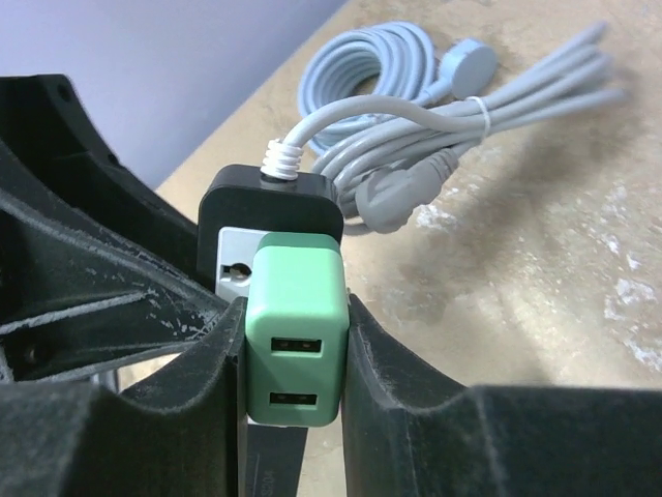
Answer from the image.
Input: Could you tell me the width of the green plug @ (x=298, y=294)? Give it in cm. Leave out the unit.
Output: 2.5
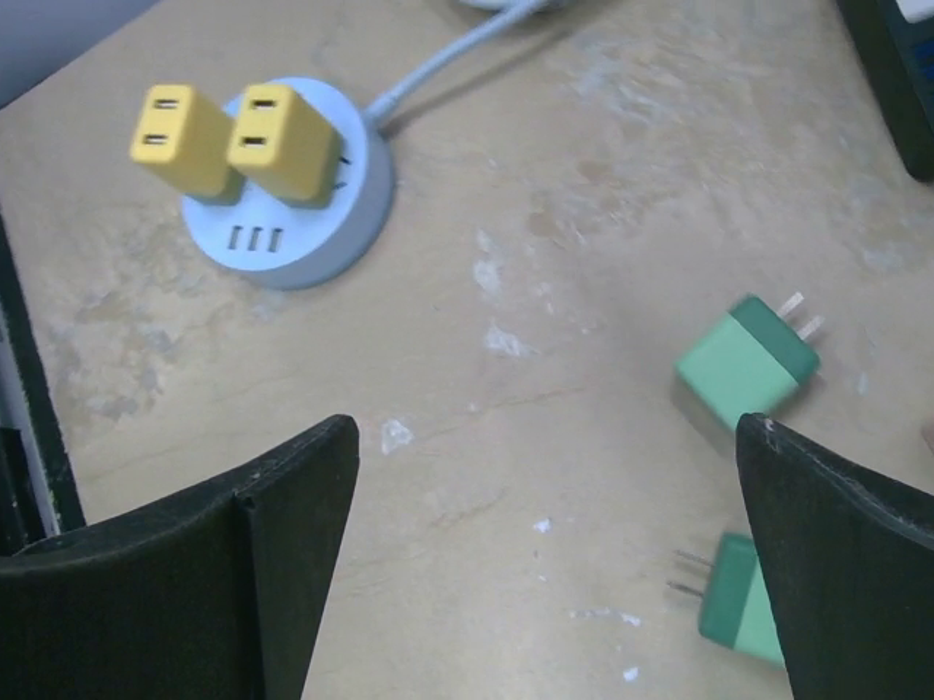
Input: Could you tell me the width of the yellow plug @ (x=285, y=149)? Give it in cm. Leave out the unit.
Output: 4.6
